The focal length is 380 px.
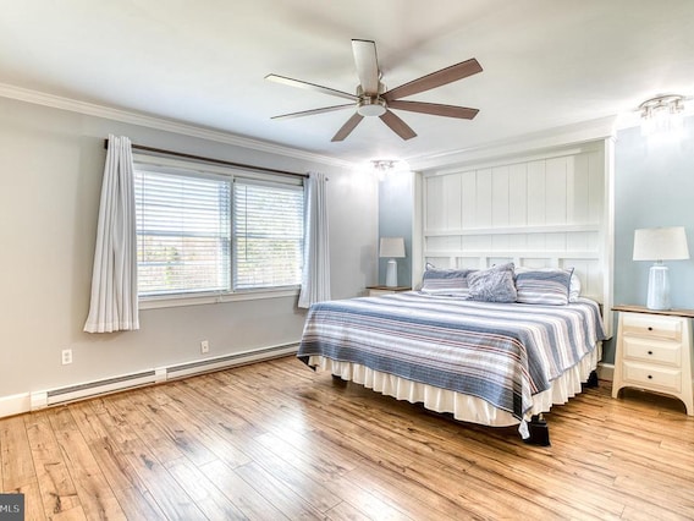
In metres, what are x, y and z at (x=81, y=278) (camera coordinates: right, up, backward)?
(-2.26, -0.15, -3.16)

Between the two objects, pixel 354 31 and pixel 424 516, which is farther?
pixel 354 31

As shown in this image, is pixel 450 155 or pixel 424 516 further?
pixel 450 155

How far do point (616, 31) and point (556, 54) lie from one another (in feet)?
1.04

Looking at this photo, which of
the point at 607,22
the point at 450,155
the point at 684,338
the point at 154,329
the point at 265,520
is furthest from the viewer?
the point at 450,155

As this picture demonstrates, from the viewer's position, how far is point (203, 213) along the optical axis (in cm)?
393

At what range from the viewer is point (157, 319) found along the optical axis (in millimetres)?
3607

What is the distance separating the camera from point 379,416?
9.51 feet

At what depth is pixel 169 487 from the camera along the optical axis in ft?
6.45

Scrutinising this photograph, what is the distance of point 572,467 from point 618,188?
2.70 meters

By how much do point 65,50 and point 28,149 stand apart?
1045 millimetres

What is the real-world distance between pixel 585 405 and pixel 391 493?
6.84ft

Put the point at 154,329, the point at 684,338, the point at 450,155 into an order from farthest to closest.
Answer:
the point at 450,155 → the point at 154,329 → the point at 684,338

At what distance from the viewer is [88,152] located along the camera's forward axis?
3190 millimetres

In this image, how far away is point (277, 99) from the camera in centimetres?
311

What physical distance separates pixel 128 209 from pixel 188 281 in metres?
0.91

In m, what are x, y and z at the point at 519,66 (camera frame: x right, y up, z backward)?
(1.15, 1.30, -2.63)

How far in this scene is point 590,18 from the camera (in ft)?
6.91

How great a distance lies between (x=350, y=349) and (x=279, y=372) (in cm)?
113

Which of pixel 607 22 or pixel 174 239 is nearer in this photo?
pixel 607 22

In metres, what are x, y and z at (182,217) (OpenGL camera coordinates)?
(-1.66, 0.44, -3.78)

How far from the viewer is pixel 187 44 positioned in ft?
7.52

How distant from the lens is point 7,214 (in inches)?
111
